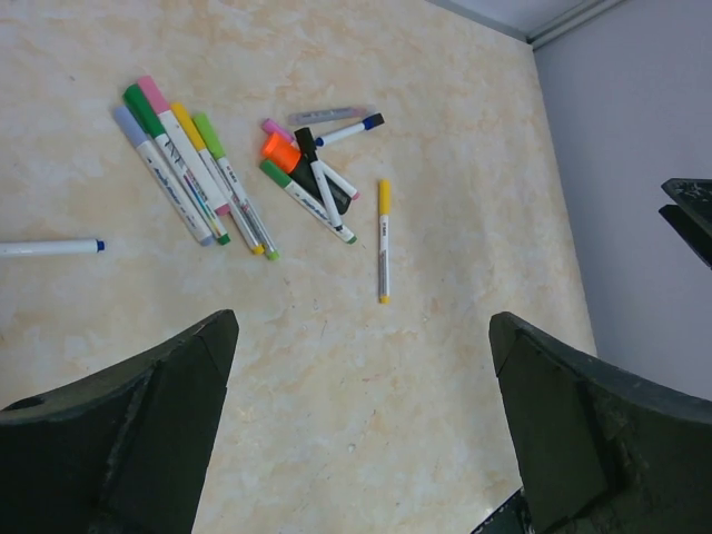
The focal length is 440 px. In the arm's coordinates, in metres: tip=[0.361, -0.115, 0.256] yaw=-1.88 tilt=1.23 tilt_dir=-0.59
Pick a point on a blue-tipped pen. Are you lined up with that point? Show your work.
Blue-tipped pen: pixel (50, 247)
Going straight down, the gripper lands at: (176, 358)
Error right in the image ≈ -0.092 m
Error up in the image ≈ 0.069 m
Image right, in the arm's axes = (cos(yaw), sin(yaw)) = (cos(-1.88), sin(-1.88)) = (-0.304, -0.953)
Image up, in the arm's axes = (-sin(yaw), cos(yaw)) = (0.953, -0.304)
Move = error right * image right + error up * image up = -0.092 * (-0.304, -0.953) + 0.069 * (0.953, -0.304) = (0.094, 0.067) m
Target = tip + move = (0.361, -0.115) + (0.094, 0.067) = (0.455, -0.048) m
Distance to move = sqrt(0.094^2 + 0.067^2) = 0.115 m
Lined up (within 0.02 m)? 0.115 >= 0.02, so no
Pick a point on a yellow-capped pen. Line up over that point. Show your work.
Yellow-capped pen: pixel (383, 240)
Going straight down, the gripper lands at: (176, 358)
Error right in the image ≈ 0.205 m
Error up in the image ≈ 0.137 m
Image right, in the arm's axes = (cos(yaw), sin(yaw)) = (cos(-1.88), sin(-1.88)) = (-0.304, -0.953)
Image up, in the arm's axes = (-sin(yaw), cos(yaw)) = (0.953, -0.304)
Move = error right * image right + error up * image up = 0.205 * (-0.304, -0.953) + 0.137 * (0.953, -0.304) = (0.068, -0.237) m
Target = tip + move = (0.361, -0.115) + (0.068, -0.237) = (0.429, -0.352) m
Distance to move = sqrt(0.068^2 + (-0.237)^2) = 0.247 m
Already lined up (within 0.02 m)? 0.247 >= 0.02, so no
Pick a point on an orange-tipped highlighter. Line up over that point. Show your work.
Orange-tipped highlighter: pixel (285, 152)
Going straight down, the gripper lands at: (176, 358)
Error right in the image ≈ 0.071 m
Error up in the image ≈ 0.191 m
Image right, in the arm's axes = (cos(yaw), sin(yaw)) = (cos(-1.88), sin(-1.88)) = (-0.304, -0.953)
Image up, in the arm's axes = (-sin(yaw), cos(yaw)) = (0.953, -0.304)
Move = error right * image right + error up * image up = 0.071 * (-0.304, -0.953) + 0.191 * (0.953, -0.304) = (0.160, -0.126) m
Target = tip + move = (0.361, -0.115) + (0.160, -0.126) = (0.521, -0.241) m
Distance to move = sqrt(0.160^2 + (-0.126)^2) = 0.204 m
Already lined up (within 0.02 m)? 0.204 >= 0.02, so no
